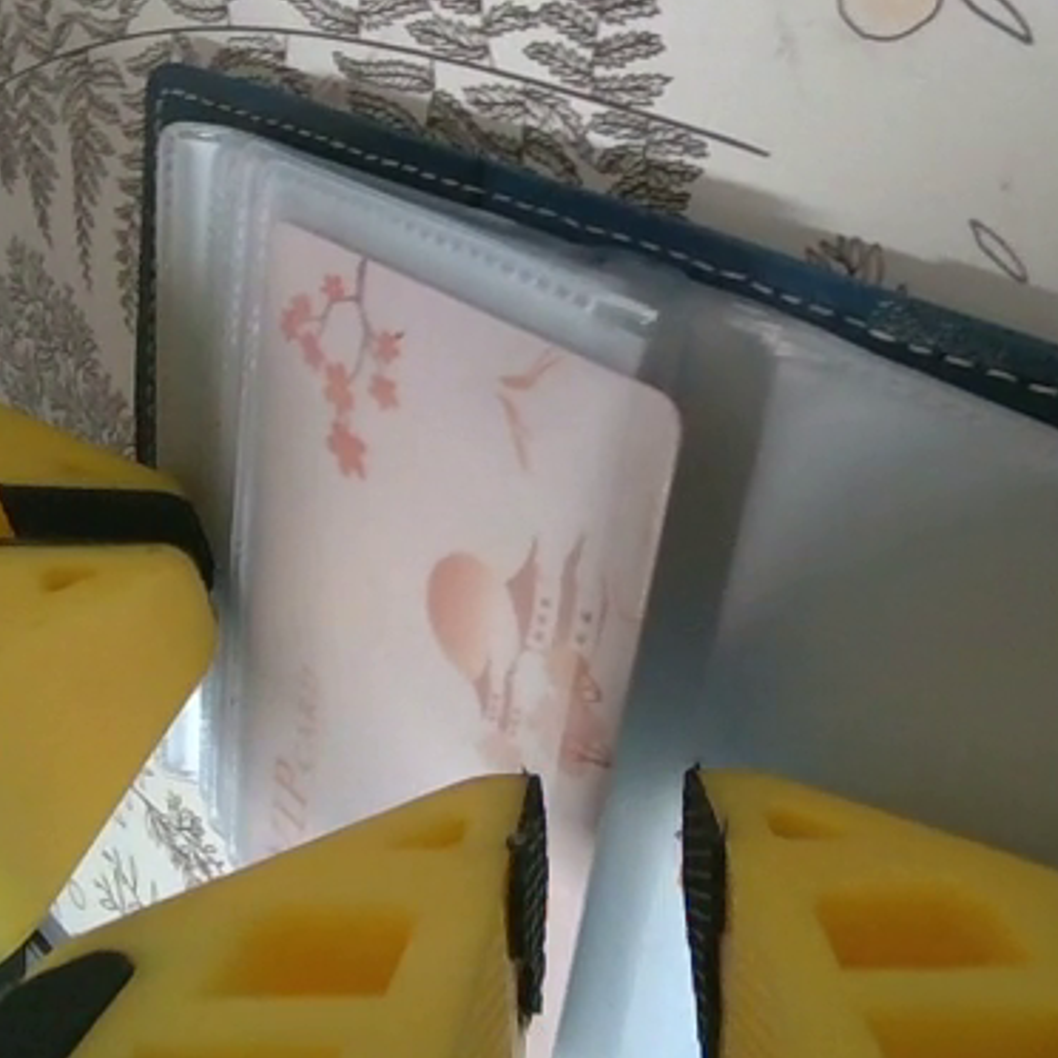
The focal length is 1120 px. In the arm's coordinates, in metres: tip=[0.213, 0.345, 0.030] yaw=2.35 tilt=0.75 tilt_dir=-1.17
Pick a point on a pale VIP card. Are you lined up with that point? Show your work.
Pale VIP card: pixel (459, 484)
Going straight down, the gripper lands at: (639, 805)
Offset right in the picture ~ -0.019 m
Offset up in the picture ~ 0.026 m
Picture right, in the arm's axes = (cos(yaw), sin(yaw)) = (cos(2.35), sin(2.35)) = (-0.703, 0.711)
Picture up, in the arm's axes = (-sin(yaw), cos(yaw)) = (-0.711, -0.703)
Move = offset right * picture right + offset up * picture up = -0.019 * (-0.703, 0.711) + 0.026 * (-0.711, -0.703) = (-0.005, -0.032) m
Goal = tip + move = (0.213, 0.345) + (-0.005, -0.032) = (0.208, 0.313) m
Length of the move = sqrt((-0.005)**2 + (-0.032)**2) = 0.032 m
Lined up (within 0.02 m)? 0.032 >= 0.02, so no
